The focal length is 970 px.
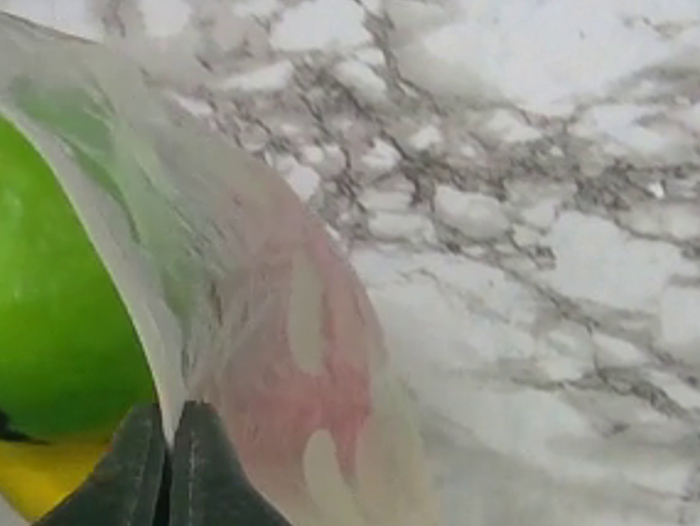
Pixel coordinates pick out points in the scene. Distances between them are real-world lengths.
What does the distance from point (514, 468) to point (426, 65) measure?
0.215 meters

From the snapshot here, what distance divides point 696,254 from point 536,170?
82 mm

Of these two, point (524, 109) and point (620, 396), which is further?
point (524, 109)

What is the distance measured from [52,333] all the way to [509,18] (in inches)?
15.58

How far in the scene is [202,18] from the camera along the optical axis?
1.867 ft

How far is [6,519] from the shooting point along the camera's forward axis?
471 millimetres

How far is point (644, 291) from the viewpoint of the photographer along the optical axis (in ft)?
1.456

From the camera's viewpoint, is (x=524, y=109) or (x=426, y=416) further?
(x=524, y=109)

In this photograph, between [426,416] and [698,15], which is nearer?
[426,416]

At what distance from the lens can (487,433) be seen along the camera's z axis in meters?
0.434

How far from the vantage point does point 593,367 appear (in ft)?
1.428

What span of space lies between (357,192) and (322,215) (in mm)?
21

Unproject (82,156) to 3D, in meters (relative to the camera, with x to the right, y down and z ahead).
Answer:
(-0.048, -0.019, 0.170)

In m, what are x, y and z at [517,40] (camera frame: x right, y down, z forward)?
(0.083, -0.113, 0.510)

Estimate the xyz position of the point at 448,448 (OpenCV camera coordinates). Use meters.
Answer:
(0.042, 0.083, 0.436)

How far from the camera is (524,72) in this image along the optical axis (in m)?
0.502

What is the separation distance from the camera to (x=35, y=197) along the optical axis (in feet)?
0.559

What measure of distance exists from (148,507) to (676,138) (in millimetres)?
415

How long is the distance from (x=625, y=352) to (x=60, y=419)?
0.307 meters

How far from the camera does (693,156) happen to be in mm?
463

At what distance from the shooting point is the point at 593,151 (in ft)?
1.562
